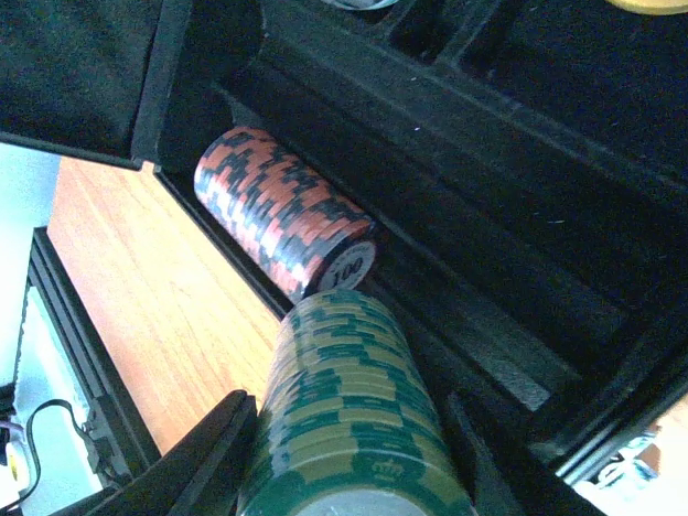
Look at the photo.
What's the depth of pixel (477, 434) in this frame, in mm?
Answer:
Approx. 71 mm
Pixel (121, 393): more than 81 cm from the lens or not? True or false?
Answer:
False
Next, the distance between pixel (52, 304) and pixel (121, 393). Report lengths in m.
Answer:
Approx. 0.165 m
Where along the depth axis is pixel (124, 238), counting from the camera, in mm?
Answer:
Approx. 306 mm
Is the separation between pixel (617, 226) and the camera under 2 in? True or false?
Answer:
False
